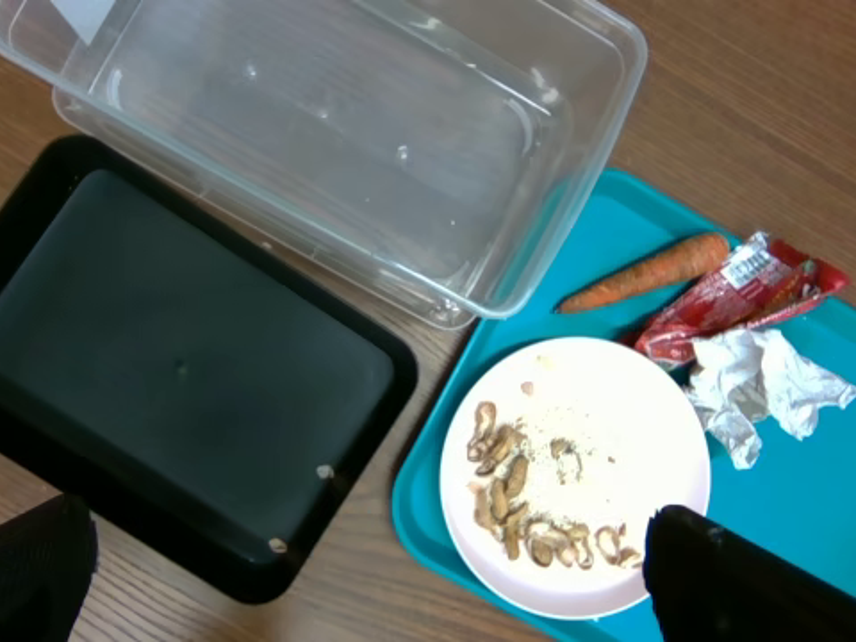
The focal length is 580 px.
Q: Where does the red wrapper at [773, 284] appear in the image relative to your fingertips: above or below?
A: In the image, the red wrapper at [773, 284] is above the fingertips.
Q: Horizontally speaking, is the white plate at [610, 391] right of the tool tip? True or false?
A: True.
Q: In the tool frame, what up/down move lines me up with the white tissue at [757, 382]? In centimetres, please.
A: The gripper's vertical error to the white tissue at [757, 382], expressed in its own frame, is 13.1 cm down.
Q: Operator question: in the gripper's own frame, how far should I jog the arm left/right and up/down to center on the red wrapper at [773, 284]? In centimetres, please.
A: The alignment correction needed for the red wrapper at [773, 284] in the tool frame is 27.7 cm to the right and 7.9 cm down.
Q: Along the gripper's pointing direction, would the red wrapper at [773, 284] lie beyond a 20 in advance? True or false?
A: False.
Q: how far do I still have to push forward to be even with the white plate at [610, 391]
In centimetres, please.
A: Roughly 26.8 cm ahead of the tips.
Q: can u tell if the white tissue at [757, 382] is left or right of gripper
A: Right, that's it.
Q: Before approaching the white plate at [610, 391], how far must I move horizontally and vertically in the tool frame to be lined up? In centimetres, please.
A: To line the gripper up with the white plate at [610, 391] in its own frame, it should move 16.5 cm to the right and 14.7 cm down.
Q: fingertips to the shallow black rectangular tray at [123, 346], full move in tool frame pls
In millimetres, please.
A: In gripper coordinates, the offset from the fingertips to the shallow black rectangular tray at [123, 346] is 163 mm to the left, 110 mm down and 263 mm forward.
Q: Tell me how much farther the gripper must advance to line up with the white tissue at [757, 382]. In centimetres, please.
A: 25.4 cm forward.
